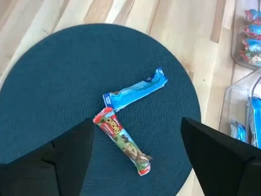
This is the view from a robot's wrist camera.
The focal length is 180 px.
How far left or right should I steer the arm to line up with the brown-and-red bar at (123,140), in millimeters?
left 15 millimeters
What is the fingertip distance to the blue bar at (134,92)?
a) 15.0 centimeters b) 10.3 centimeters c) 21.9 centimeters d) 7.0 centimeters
c
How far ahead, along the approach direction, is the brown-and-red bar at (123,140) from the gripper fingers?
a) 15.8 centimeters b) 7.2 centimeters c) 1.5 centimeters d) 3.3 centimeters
a
